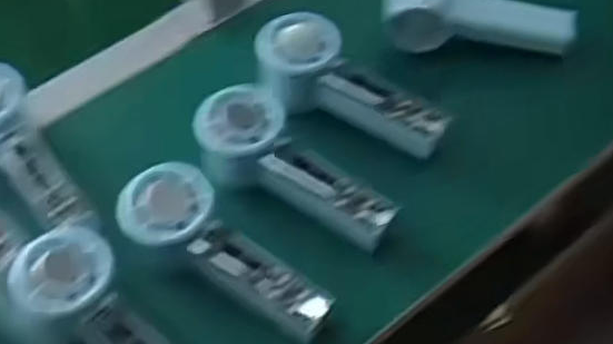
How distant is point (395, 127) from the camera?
0.553 m

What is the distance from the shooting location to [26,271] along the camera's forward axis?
45.3cm

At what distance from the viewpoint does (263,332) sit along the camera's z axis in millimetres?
513

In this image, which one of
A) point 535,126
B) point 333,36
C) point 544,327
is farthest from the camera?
point 544,327

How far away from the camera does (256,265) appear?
19.13 inches

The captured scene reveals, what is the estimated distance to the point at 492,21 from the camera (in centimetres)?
65.3

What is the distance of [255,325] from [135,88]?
9.35 inches

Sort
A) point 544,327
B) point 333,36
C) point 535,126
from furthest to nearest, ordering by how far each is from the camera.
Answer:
point 544,327 → point 535,126 → point 333,36

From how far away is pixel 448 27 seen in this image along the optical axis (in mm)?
606

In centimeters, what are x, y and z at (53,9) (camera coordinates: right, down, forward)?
(-33.7, -21.7, 99.9)

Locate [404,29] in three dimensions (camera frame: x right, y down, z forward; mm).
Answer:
(79, -114, 609)

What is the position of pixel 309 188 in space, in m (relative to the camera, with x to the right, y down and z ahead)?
(0.002, 0.011, 0.514)

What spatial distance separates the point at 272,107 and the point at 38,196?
0.174 meters

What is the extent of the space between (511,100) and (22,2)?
25.97 inches

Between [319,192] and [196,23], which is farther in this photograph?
[196,23]

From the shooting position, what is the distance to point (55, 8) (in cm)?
100.0

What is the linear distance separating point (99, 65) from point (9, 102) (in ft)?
0.351

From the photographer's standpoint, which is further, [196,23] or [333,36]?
[196,23]

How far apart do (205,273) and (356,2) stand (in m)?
0.265

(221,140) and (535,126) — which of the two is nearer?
(221,140)

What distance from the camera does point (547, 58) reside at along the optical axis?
2.033 feet

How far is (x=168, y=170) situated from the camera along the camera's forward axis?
49.9cm

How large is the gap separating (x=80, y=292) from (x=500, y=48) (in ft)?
1.337
